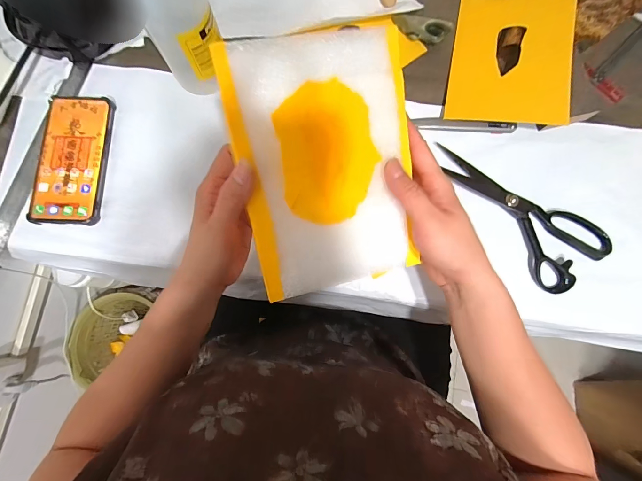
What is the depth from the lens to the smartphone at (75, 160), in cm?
38.5
